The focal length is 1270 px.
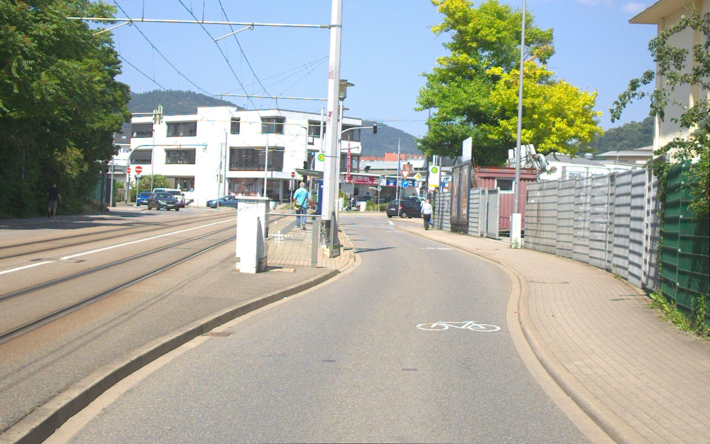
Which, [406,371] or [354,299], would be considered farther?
[354,299]

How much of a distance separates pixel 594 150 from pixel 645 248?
5134 centimetres

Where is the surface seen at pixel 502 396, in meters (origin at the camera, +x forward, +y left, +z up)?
(9.80, -1.16, -1.37)

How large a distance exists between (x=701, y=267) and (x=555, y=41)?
212 feet

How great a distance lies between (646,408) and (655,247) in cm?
1271

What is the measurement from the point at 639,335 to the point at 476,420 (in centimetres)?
545

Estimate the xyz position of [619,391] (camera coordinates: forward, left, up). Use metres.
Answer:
(9.78, -2.06, -1.33)

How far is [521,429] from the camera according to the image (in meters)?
8.28

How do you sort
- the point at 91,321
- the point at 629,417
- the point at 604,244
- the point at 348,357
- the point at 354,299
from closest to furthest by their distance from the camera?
the point at 629,417 → the point at 348,357 → the point at 91,321 → the point at 354,299 → the point at 604,244

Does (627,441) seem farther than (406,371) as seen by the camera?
No

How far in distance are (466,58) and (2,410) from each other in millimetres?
65494

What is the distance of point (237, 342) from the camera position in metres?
13.2

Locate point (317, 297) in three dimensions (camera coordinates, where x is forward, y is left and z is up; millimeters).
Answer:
(19455, 547, -1217)

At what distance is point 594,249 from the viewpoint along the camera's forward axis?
1204 inches

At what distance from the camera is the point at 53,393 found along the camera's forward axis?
864 cm

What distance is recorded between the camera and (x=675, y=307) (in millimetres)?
15582

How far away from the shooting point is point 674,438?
785 centimetres

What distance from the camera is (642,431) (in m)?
8.05

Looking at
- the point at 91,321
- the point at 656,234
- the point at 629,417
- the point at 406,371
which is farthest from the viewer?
the point at 656,234

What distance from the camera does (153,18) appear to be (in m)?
33.1

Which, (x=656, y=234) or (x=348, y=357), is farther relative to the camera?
(x=656, y=234)

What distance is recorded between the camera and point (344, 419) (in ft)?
28.2

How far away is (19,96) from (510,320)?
31.3 m
